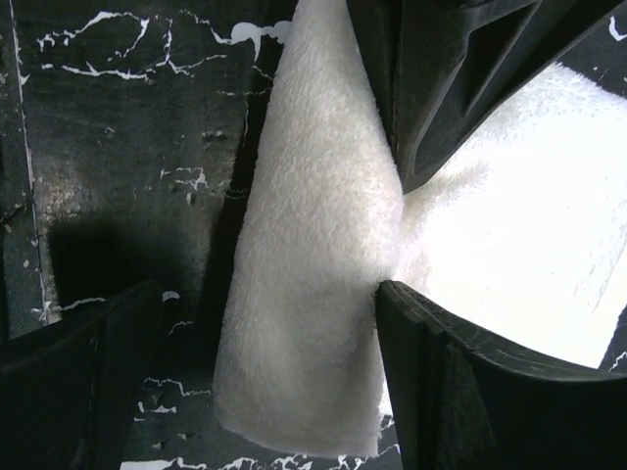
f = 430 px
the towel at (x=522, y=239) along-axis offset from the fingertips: 3.3 cm
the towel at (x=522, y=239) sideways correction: 11.0 cm right
